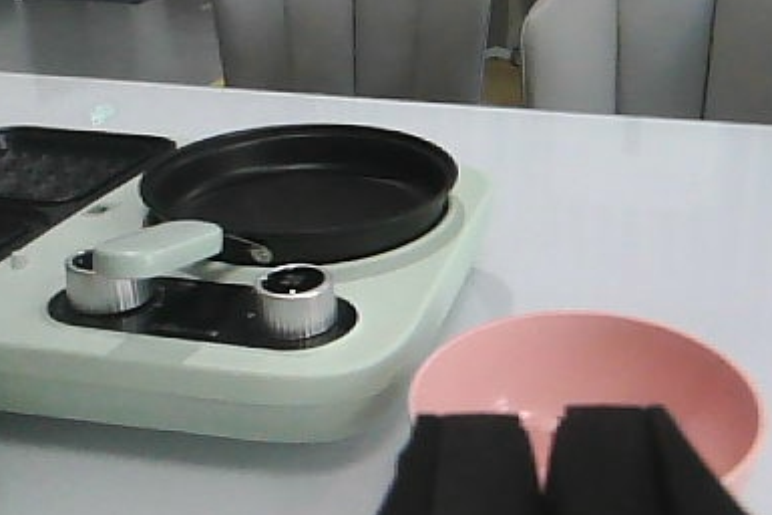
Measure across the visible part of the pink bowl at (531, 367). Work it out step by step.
Physical size ~ 13.0 cm
Edge pixels: (413, 386), (758, 404)
Apparent size = sqrt((758 - 413)**2 + (404 - 386)**2) = 345 px
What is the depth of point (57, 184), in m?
0.567
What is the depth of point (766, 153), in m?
0.822
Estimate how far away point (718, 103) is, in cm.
133.3
